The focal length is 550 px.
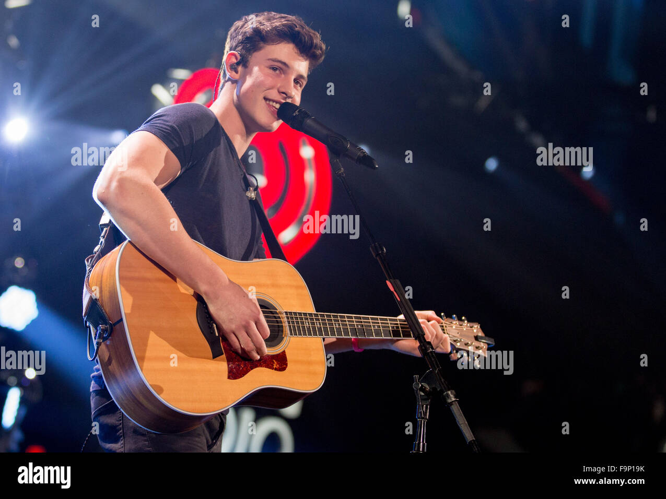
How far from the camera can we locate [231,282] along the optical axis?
210 cm

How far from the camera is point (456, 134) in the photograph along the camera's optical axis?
3393 millimetres

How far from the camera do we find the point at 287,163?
3146 mm

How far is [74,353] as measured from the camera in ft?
9.29

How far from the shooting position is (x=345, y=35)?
329 centimetres

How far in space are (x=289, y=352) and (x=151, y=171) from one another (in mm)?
904

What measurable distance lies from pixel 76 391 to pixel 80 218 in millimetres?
903

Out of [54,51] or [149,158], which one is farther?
[54,51]

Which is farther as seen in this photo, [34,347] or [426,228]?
[426,228]

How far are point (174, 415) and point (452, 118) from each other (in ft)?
7.95

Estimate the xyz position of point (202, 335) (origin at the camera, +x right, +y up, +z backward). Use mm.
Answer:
(-482, -317, -2012)

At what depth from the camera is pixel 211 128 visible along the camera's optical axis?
239 centimetres

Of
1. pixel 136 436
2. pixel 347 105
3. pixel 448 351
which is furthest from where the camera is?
pixel 347 105

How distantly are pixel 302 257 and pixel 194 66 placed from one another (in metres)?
1.22

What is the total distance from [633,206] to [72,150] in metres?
3.32

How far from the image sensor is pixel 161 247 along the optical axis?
1980mm

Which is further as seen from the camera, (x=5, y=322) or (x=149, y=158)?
(x=5, y=322)

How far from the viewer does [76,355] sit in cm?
284

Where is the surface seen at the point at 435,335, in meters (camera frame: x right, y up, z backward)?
(0.50, -0.42, -2.66)

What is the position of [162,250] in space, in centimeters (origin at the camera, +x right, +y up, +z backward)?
(-62, 0, -198)

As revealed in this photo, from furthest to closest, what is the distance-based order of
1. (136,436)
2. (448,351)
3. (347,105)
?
(347,105) > (448,351) > (136,436)

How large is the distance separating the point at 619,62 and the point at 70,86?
10.8ft

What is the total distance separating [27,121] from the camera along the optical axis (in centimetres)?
289
